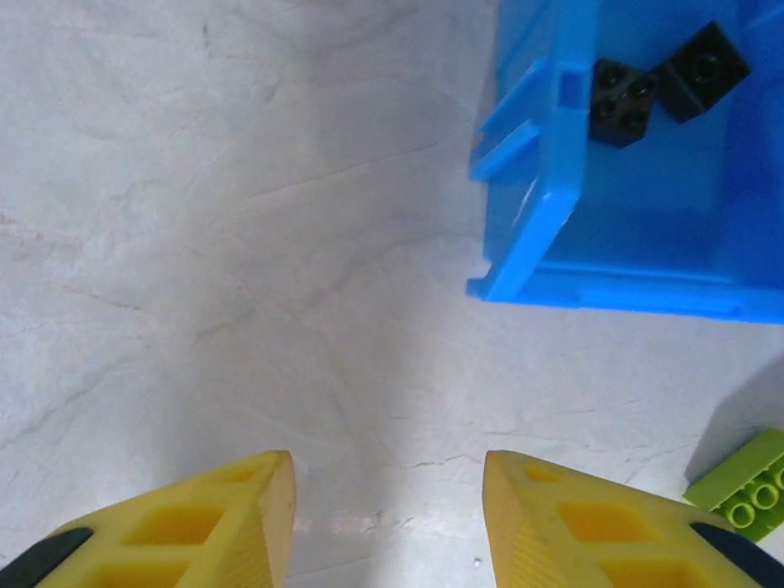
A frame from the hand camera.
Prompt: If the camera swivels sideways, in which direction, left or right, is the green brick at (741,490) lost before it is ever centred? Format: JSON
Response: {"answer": "left"}

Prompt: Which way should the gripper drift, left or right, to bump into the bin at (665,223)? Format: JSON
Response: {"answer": "right"}

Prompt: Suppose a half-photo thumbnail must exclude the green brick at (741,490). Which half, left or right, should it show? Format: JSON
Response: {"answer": "left"}

